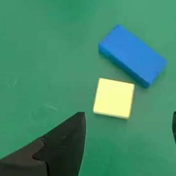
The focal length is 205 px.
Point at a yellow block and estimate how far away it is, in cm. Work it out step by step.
Location: (114, 98)
Edge pixels: (95, 95), (132, 101)
Span in pixels = √((132 − 95)² + (101 − 95)²) = 37 px
Real span ≈ 3.1 cm
Depth = focal length × real span ÷ span in pixels = 205 × 3.1 ÷ 37 = 17.2 cm
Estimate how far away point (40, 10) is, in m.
0.206
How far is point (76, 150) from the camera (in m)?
0.085
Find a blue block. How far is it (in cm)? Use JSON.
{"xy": [131, 55], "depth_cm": 18.4}
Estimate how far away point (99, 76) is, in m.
0.192
